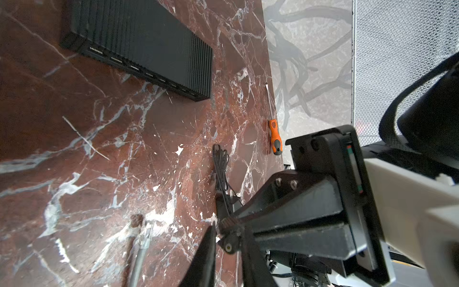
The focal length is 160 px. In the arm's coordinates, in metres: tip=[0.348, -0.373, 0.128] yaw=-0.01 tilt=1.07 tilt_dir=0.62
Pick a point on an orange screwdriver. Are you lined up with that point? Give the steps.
Orange screwdriver: at (276, 141)
Where the gripper would land if lowered vertically: (129, 204)
Gap right in the picture ≈ 0.383 m
Gap up in the picture ≈ 0.082 m
Picture right, in the arm's axes = (cos(yaw), sin(yaw)) = (cos(-0.01), sin(-0.01)) = (1.000, -0.010)
Picture up, in the arm's axes = (-sin(yaw), cos(yaw)) = (0.010, 1.000)
Move = gap right × picture right + gap up × picture up = 0.383 × (1.000, -0.010) + 0.082 × (0.010, 1.000) = (0.384, 0.078) m
Goal = tip + move = (0.348, -0.373) + (0.384, 0.078) = (0.732, -0.295) m
Length of the move = √(0.384² + 0.078²) = 0.392 m
Lined up (within 0.02 m)? 0.392 ≥ 0.02, so no
